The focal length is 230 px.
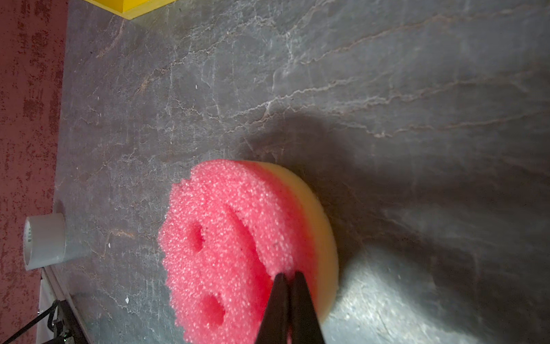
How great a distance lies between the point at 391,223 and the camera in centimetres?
11.2

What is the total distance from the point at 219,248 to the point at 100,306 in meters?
0.36

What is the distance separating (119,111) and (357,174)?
330 mm

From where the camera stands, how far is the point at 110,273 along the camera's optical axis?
1.098 ft

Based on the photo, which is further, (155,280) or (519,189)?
(155,280)

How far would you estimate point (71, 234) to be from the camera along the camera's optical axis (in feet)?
1.49

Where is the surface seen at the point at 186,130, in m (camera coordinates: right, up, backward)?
(-0.083, 0.038, -0.220)

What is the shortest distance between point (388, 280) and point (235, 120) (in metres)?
0.14

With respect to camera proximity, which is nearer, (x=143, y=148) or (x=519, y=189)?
(x=519, y=189)

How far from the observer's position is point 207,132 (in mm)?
200

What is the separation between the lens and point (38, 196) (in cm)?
57.0

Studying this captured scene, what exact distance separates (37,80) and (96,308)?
488 millimetres

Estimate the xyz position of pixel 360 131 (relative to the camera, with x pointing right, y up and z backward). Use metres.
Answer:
(0.046, 0.021, -0.120)

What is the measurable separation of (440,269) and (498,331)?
2.6cm

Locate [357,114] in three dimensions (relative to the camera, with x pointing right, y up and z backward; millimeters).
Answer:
(44, 29, -121)

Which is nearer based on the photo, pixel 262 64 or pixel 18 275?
pixel 262 64

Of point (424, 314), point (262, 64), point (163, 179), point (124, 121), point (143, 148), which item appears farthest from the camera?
point (124, 121)

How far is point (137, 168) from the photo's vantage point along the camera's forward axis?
28.5 cm

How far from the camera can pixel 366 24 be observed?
0.380 feet

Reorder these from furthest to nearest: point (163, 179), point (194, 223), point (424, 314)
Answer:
1. point (163, 179)
2. point (194, 223)
3. point (424, 314)

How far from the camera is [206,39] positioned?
19.9 centimetres

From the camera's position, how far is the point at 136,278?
28.6 cm

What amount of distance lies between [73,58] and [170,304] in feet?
1.62
